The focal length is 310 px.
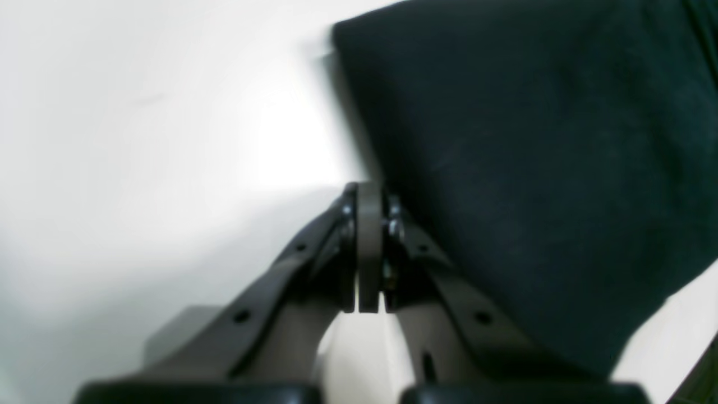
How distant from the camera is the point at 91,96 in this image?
109 mm

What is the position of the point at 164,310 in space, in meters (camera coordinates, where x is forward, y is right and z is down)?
(0.115, -0.076, 0.040)

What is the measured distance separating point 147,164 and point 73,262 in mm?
43

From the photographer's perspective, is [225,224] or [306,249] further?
[225,224]

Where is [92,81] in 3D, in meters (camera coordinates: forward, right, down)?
(0.109, -0.099, -0.045)

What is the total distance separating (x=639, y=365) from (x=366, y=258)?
0.216 metres

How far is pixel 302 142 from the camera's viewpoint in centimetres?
12.7

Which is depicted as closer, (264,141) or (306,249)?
(306,249)

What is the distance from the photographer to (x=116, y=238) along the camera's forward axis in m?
0.111

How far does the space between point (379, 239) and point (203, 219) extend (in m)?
0.070

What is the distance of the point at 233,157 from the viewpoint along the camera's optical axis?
11.9 cm

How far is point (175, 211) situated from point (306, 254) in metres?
0.065

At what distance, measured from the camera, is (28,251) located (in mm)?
105

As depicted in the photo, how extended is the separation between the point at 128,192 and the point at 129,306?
42 mm

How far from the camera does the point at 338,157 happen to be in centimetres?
13.1

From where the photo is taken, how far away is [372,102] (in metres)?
0.135

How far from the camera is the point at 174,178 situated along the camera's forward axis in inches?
4.54

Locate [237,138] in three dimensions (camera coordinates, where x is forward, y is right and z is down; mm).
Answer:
(120, -50, -26)

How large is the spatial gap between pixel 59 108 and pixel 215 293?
0.284ft

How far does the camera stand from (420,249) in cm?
8.7
